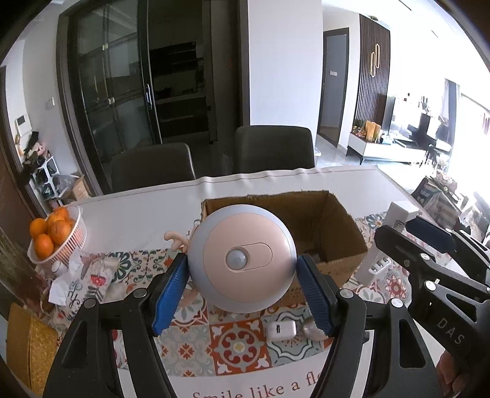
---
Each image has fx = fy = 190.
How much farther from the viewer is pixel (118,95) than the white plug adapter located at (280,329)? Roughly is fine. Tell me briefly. About 821 mm further away.
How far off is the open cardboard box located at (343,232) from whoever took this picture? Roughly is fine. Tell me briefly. Depth: 291 mm.
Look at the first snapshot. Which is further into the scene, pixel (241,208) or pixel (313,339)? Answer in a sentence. Pixel (313,339) is the more distant one.
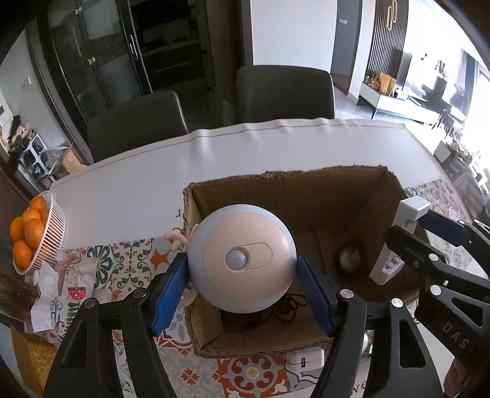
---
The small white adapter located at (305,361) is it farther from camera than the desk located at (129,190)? no
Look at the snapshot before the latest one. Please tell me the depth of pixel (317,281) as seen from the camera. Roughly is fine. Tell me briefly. Depth: 85 mm.
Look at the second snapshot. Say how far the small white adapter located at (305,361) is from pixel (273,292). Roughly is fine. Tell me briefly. About 160 mm apart.
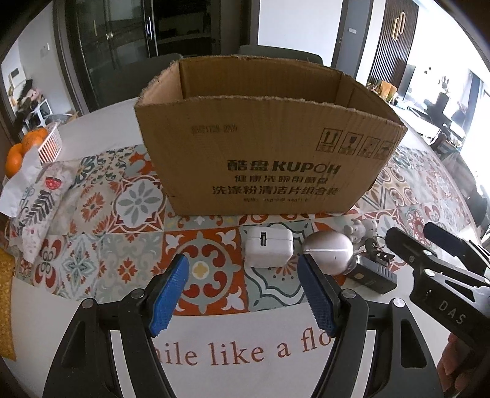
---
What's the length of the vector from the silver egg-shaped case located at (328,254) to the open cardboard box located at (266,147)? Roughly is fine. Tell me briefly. Approximately 125 mm.
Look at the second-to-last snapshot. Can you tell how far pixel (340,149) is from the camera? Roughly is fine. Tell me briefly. Roughly 420 mm from the viewpoint.
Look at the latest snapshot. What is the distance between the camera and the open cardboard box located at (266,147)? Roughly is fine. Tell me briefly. Depth: 139 mm.
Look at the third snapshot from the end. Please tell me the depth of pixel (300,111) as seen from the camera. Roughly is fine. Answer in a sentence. It's 1351 mm away.
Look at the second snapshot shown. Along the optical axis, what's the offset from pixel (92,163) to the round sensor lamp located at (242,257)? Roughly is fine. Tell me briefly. About -1209 mm.
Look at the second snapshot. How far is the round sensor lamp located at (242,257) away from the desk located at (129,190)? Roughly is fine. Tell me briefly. Somewhere around 394 mm.
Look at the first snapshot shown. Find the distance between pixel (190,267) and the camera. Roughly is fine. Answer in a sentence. Pixel (190,267) sits about 106 mm away.
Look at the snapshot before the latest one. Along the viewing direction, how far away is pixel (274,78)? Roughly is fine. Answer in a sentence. It's roughly 545 mm from the lens.
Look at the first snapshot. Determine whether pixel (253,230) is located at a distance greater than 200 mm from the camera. no
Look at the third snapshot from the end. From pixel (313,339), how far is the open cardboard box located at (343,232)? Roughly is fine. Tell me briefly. 196 mm or so.
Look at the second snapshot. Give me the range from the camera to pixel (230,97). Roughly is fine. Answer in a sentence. The depth is 1347 mm.
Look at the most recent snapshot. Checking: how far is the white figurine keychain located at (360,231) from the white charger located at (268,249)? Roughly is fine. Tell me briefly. 129 mm or so.
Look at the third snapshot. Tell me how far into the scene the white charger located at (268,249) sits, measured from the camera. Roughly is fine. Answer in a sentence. The camera is 164 mm from the white charger located at (268,249).
